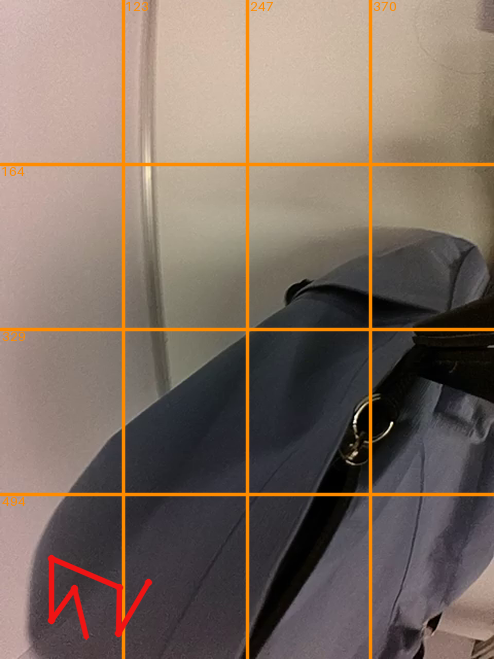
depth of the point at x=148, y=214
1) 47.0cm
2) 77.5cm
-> 1
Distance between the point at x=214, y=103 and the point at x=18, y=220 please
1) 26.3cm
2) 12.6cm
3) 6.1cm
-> 1
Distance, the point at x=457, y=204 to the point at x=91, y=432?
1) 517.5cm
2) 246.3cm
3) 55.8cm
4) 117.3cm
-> 3
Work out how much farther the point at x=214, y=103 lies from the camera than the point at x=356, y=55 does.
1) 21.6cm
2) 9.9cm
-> 2
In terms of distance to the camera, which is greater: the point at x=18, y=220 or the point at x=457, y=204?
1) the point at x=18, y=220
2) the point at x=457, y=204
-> 1
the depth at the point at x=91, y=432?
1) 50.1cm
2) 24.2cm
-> 1
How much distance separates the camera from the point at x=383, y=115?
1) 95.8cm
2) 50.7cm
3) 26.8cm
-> 3
